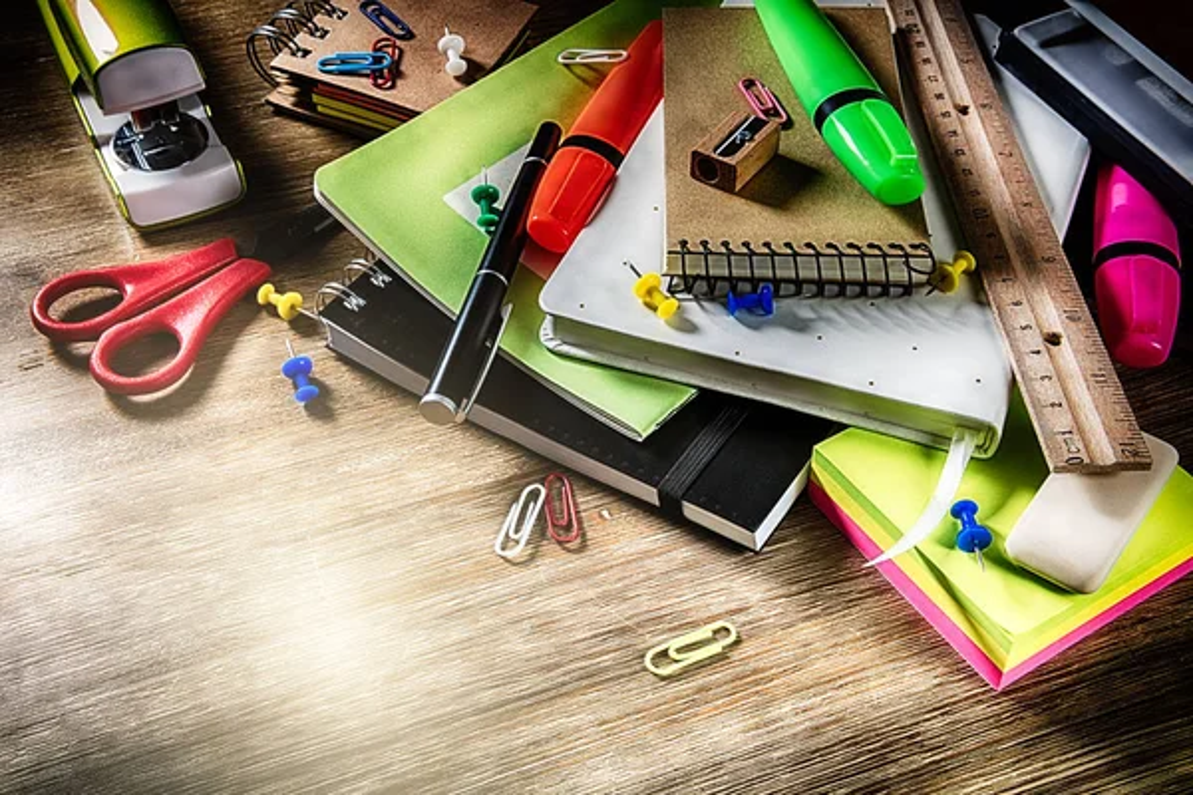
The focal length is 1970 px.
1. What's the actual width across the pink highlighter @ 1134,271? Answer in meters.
0.027 m.
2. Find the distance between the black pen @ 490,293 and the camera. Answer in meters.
0.613 m.
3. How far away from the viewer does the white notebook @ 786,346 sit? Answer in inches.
23.5 in.
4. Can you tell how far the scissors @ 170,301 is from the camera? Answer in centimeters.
64.9 cm.
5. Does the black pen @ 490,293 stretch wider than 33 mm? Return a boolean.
False
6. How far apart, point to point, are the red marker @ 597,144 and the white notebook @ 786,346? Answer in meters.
0.100 m.
